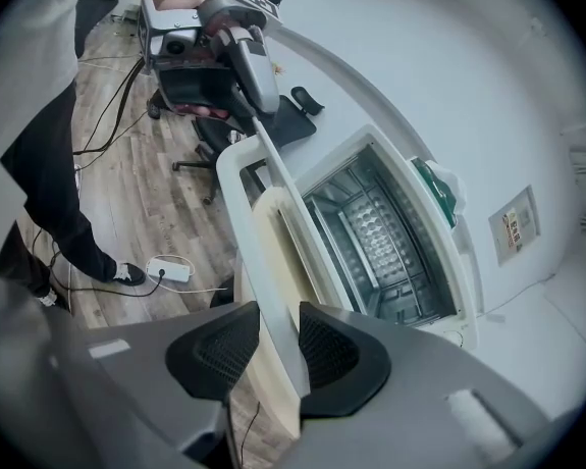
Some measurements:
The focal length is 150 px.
* **distant one of the spot at <384, 160>, the spot at <202, 104>:** the spot at <384, 160>
* **farthest of the spot at <168, 144> and the spot at <354, 229>:** the spot at <168, 144>
* **Distance (the spot at <147, 267>, the spot at <202, 104>):** 0.877 m
* **the spot at <230, 129> depth:** 0.980 m
* **the spot at <384, 160>–the spot at <230, 129> distance:** 1.199 m
